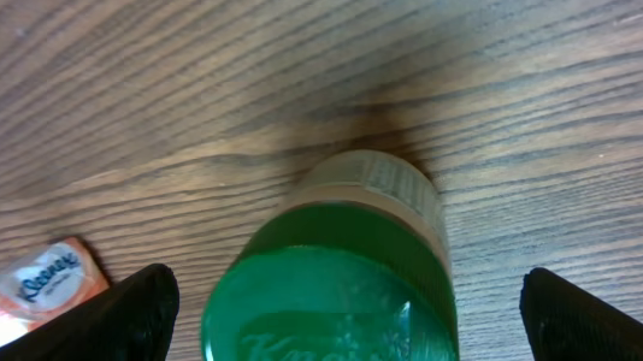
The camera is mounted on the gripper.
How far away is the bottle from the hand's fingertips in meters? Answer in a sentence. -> From the fingertips, the distance to the bottle comes to 0.010 meters.
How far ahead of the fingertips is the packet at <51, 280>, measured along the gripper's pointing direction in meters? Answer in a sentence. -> The along-axis distance from the fingertips to the packet at <51, 280> works out to 0.064 meters.
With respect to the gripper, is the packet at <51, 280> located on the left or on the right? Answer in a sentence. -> To line up with the packet at <51, 280>, the gripper must shift left.
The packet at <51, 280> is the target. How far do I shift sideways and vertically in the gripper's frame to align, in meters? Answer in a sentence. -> The alignment correction needed for the packet at <51, 280> in the gripper frame is 0.140 meters to the left and 0.062 meters down.
